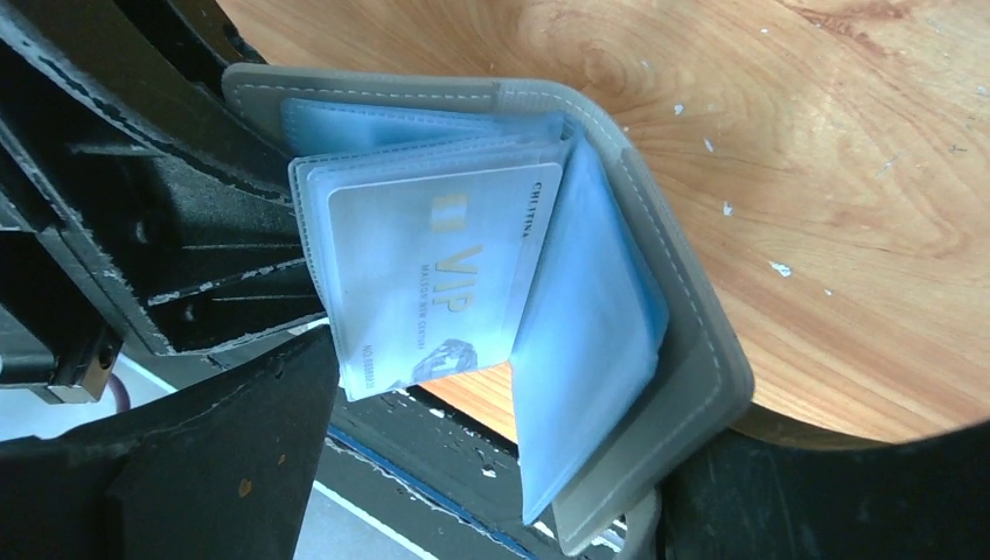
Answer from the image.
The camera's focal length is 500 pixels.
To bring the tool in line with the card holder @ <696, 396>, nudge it right.
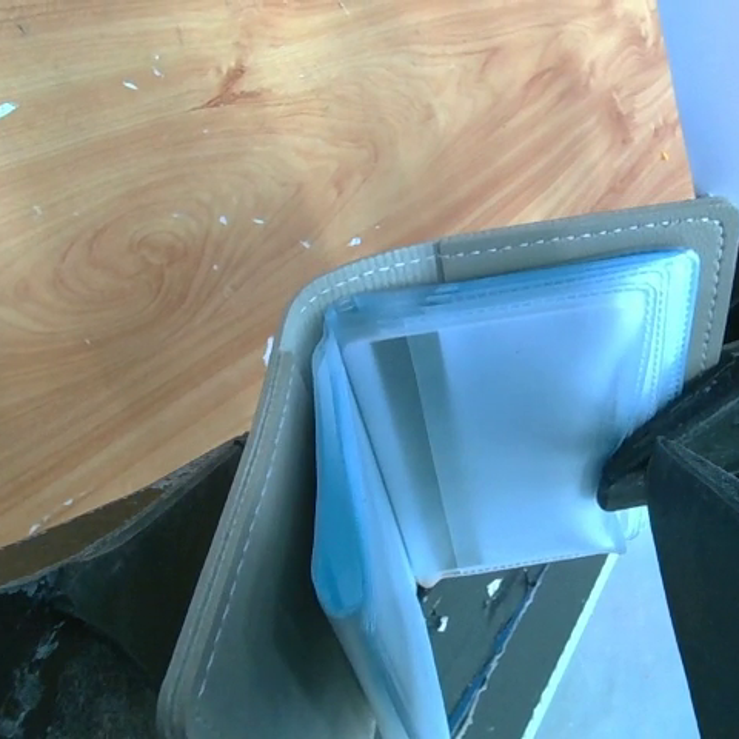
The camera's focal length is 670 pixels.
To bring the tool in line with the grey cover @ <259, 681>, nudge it left.
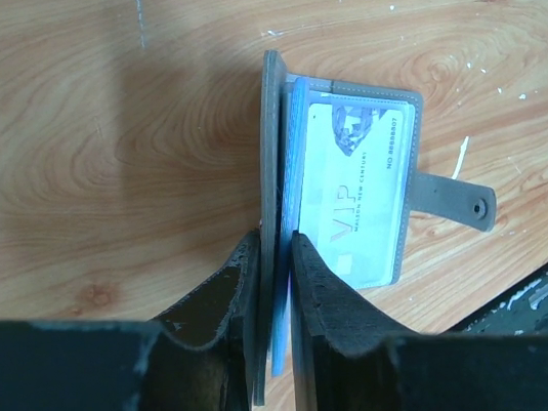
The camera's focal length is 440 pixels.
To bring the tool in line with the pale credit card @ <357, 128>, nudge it right.
